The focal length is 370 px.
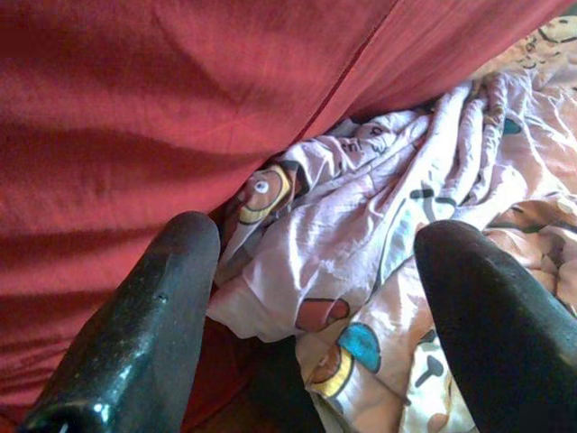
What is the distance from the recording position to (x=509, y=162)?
0.579 meters

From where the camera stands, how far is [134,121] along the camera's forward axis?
126mm

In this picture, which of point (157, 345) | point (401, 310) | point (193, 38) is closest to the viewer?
point (157, 345)

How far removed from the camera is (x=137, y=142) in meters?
0.137

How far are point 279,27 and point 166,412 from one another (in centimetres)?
12.6

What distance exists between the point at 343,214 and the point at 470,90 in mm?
453

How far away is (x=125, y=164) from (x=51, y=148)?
3.2cm

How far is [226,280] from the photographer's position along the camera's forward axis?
1.306ft

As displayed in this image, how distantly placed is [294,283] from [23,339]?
0.689ft

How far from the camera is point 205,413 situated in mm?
645

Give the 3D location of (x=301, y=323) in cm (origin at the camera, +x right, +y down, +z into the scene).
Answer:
(1.2, 11.0, 37.1)

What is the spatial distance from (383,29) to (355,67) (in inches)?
1.03

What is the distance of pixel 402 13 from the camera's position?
19.9 cm

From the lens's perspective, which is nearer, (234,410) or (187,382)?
(187,382)

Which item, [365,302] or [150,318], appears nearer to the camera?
[150,318]

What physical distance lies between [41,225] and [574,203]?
1.773ft

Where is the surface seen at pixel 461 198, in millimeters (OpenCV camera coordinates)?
(215, -20, 455)

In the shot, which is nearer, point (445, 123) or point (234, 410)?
point (445, 123)

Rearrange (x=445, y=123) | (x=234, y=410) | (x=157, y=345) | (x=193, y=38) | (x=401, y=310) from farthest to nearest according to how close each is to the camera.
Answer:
(x=234, y=410) > (x=445, y=123) > (x=401, y=310) > (x=193, y=38) > (x=157, y=345)

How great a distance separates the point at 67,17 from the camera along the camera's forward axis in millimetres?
84

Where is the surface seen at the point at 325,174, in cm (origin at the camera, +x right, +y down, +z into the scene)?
(3.7, -4.3, 38.3)

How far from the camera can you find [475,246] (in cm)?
8.2

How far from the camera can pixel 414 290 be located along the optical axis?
37.6cm
